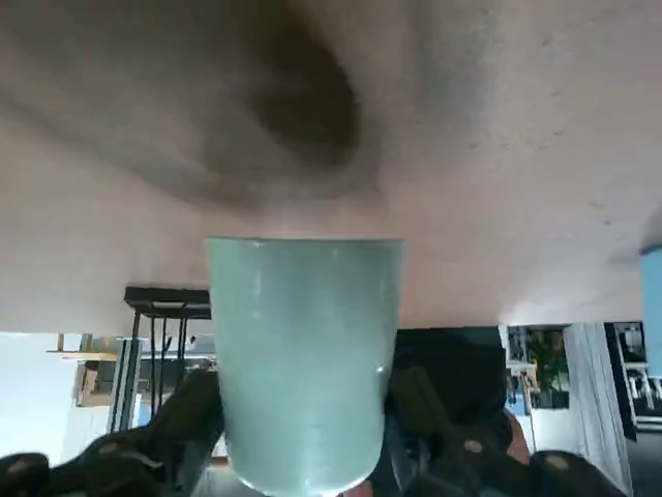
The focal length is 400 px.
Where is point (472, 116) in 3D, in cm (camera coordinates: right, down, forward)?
(4.4, -4.3, 12.7)

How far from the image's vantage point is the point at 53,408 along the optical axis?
278.8 centimetres

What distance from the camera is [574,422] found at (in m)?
3.552

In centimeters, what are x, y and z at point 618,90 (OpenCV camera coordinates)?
(8.2, -4.7, 11.5)

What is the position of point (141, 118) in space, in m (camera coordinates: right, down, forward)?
(-0.061, -0.043, 0.126)

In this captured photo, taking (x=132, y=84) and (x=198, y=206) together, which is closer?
(x=132, y=84)

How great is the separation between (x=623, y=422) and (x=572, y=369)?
1.738ft

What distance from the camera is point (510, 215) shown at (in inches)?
8.24

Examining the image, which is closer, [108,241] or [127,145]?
[127,145]

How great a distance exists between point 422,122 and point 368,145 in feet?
0.070

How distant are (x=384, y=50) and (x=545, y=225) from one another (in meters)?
0.165

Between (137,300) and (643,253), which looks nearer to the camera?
(643,253)

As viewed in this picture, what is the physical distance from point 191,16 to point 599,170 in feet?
0.520

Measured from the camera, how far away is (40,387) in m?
2.782

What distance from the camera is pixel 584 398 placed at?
350.9 cm

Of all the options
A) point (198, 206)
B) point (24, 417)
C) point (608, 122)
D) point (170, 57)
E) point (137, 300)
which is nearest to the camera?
point (170, 57)

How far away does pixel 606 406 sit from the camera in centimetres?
337.4

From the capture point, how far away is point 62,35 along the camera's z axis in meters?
0.095

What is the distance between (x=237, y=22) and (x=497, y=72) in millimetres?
69

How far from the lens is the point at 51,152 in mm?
145

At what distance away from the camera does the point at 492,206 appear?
19.7cm

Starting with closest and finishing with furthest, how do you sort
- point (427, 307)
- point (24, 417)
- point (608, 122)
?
1. point (608, 122)
2. point (427, 307)
3. point (24, 417)

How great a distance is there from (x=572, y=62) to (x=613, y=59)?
10 millimetres
